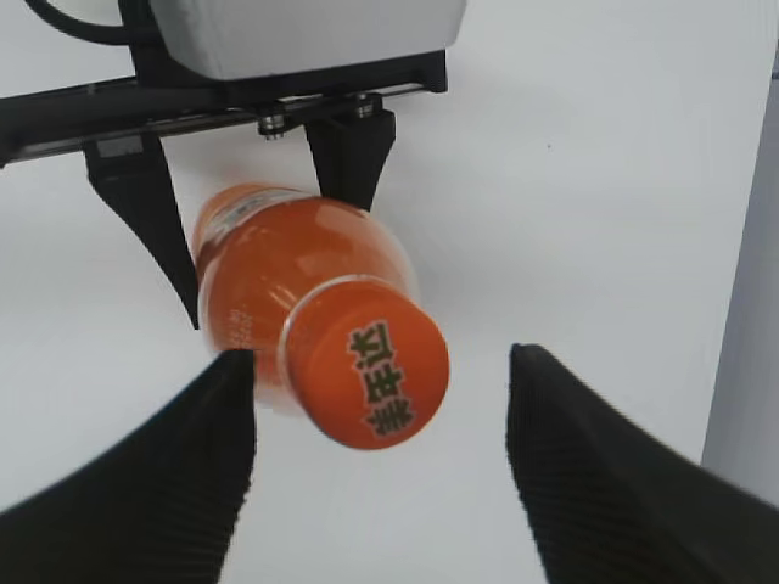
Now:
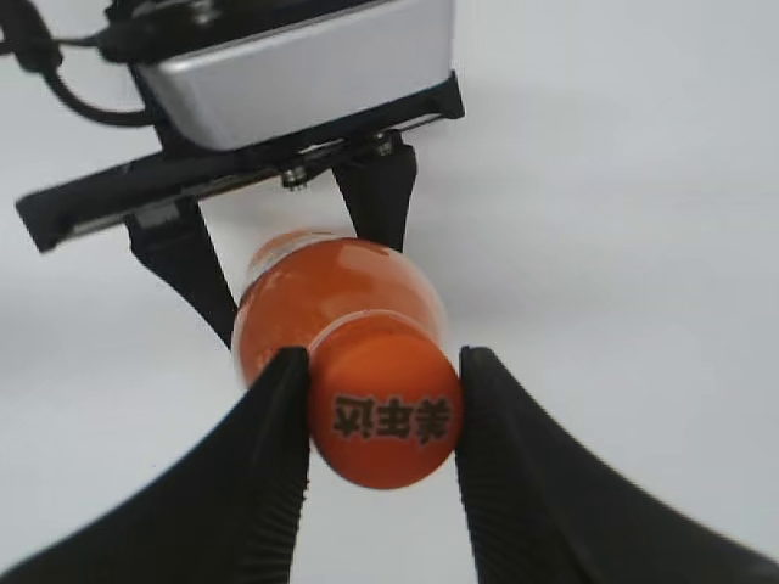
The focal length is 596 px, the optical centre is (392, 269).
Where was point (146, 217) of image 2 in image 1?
[107, 145]
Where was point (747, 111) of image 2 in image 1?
[699, 130]
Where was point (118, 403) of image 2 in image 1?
[47, 338]
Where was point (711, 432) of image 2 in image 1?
hidden
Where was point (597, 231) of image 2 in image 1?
[547, 226]
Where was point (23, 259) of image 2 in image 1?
out of view
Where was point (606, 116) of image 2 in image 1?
[571, 115]
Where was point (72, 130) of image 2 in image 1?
[29, 45]
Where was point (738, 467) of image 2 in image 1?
hidden
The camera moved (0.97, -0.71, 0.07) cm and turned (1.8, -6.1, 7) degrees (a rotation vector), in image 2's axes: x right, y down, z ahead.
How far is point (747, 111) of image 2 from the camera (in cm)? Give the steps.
In image 1: (699, 130)
Lens distortion: small
With the camera's turn undone = (699, 130) rotated by (-1.8, 6.1, -7) degrees = (761, 99)
Parallax in x = 761 - 747 = 14 px
Pixels from centre = 761 - 392 = 369 px
Depth = (focal length * move right - pixels from centre * move ahead) / parallax = (596 * 0.97 - 369 * 0.07) / 14 = (578.12 - 25.83) / 14 = 552.29 / 14 = 39.4 cm
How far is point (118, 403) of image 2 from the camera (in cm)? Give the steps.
In image 1: (47, 338)
Lens distortion: small
With the camera's turn undone = (47, 338) rotated by (-1.8, 6.1, -7) degrees = (137, 389)
Parallax in x = 137 - 118 = 19 px
Pixels from centre = 137 - 392 = -255 px
Depth = (focal length * move right - pixels from centre * move ahead) / parallax = (596 * 0.97 - (-255) * 0.07) / 19 = (578.12 - (-17.85)) / 19 = 595.97 / 19 = 31.4 cm
